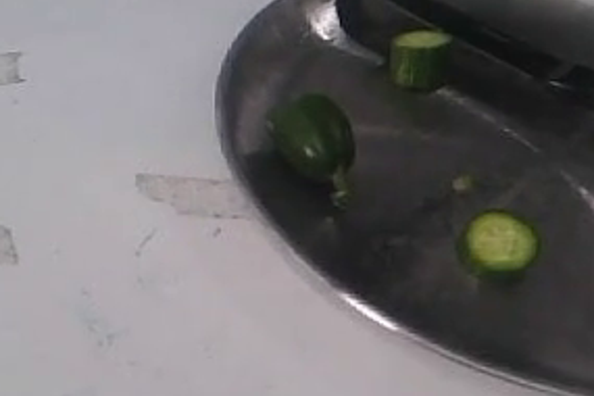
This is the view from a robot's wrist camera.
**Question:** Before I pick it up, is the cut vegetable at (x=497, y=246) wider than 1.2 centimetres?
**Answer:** yep

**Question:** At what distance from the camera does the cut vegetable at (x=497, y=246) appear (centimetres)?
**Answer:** about 33.0 centimetres

